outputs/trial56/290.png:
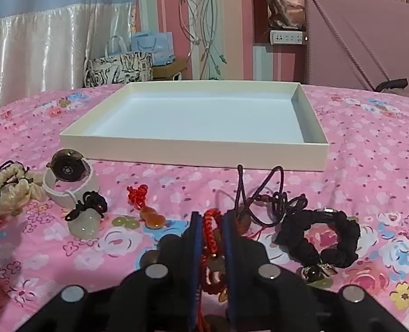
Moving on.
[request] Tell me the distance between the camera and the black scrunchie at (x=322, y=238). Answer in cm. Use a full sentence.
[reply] Relative to the camera, the black scrunchie at (x=322, y=238) sits at a depth of 20 cm.
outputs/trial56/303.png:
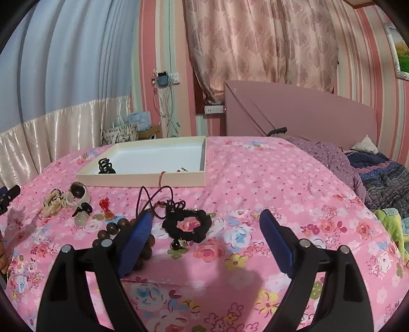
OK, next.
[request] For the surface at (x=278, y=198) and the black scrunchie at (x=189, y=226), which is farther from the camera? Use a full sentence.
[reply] Comparing the surface at (x=278, y=198) with the black scrunchie at (x=189, y=226), the object at greater depth is the surface at (x=278, y=198).
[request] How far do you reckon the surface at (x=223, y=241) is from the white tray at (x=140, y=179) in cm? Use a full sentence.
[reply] Taking depth into account, the surface at (x=223, y=241) and the white tray at (x=140, y=179) are 20 cm apart.
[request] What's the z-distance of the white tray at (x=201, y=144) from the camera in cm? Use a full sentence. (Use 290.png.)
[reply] The white tray at (x=201, y=144) lies at roughly 29 cm from the camera.
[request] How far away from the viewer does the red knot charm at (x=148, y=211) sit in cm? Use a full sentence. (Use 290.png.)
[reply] The photo places the red knot charm at (x=148, y=211) at a depth of 24 cm.
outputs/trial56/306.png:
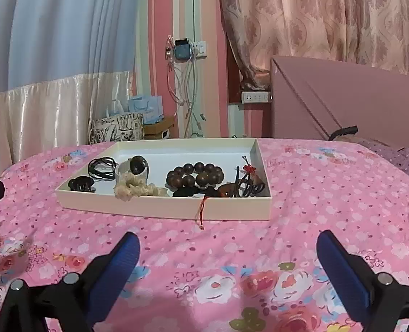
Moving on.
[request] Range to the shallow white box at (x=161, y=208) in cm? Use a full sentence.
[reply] The shallow white box at (x=161, y=208) is at a depth of 28 cm.
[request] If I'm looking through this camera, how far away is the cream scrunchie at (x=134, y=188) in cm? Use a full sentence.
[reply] The distance between the lens and the cream scrunchie at (x=134, y=188) is 27 cm.
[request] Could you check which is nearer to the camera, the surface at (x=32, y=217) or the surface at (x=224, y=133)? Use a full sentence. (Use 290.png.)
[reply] In the comparison between the surface at (x=32, y=217) and the surface at (x=224, y=133), the closer to the camera is the surface at (x=32, y=217).
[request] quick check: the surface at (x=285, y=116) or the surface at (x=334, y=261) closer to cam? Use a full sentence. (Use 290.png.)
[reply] The nearer to the camera, of the surface at (x=285, y=116) and the surface at (x=334, y=261), is the surface at (x=334, y=261).
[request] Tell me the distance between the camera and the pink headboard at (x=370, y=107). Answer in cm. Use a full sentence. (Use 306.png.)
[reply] By my estimate, the pink headboard at (x=370, y=107) is 94 cm from the camera.
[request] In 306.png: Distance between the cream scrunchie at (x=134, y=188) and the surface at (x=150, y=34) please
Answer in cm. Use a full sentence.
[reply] The cream scrunchie at (x=134, y=188) and the surface at (x=150, y=34) are 114 cm apart.
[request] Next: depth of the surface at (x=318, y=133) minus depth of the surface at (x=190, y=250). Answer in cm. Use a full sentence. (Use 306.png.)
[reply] Along the optical axis, the surface at (x=318, y=133) is offset behind the surface at (x=190, y=250) by 80 cm.
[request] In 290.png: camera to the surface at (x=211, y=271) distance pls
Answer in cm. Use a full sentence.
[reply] The range from the camera to the surface at (x=211, y=271) is 11 cm.
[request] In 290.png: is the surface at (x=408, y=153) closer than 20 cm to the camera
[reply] No.
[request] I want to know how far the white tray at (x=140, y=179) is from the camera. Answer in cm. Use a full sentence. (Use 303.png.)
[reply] The depth of the white tray at (x=140, y=179) is 29 cm.
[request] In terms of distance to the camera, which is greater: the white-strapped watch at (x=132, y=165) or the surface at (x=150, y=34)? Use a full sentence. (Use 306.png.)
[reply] Depth comparison of the white-strapped watch at (x=132, y=165) and the surface at (x=150, y=34): the farther is the surface at (x=150, y=34).
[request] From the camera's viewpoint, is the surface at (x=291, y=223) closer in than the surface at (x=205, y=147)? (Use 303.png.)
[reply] Yes.
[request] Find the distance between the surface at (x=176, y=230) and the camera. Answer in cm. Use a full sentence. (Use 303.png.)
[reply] Seen from the camera, the surface at (x=176, y=230) lies at a depth of 19 cm.
